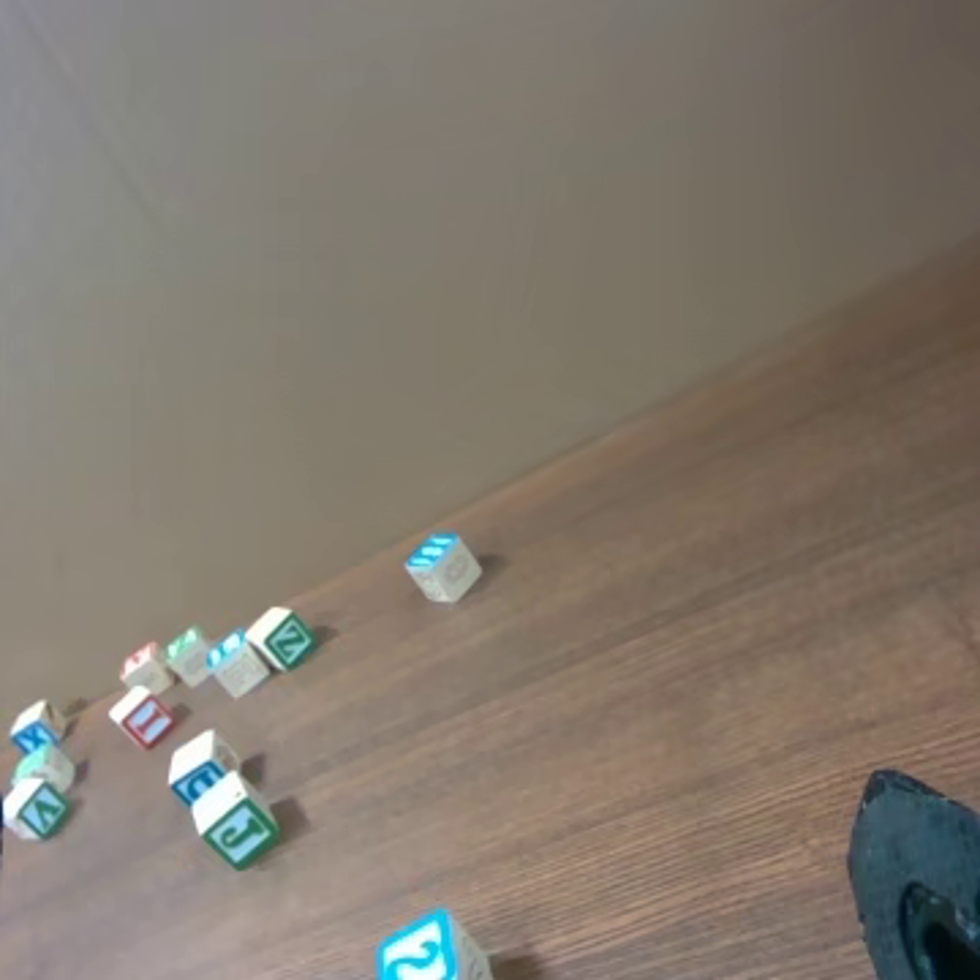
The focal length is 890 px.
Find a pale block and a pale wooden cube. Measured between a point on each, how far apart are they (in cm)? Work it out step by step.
Pale block: pixel (39, 725), depth: about 71.9 cm
Pale wooden cube: pixel (202, 760), depth: about 49.3 cm
Offset across the image: about 19.6 cm
Depth offset = 71.9 - 49.3 = 22.6 cm
Total distance = sqrt(offset across the image^2 + depth offset^2) = sqrt(19.6^2 + 22.6^2) = 29.9 cm
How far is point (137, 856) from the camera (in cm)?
50.8
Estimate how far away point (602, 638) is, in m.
0.429
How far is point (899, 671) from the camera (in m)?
0.316
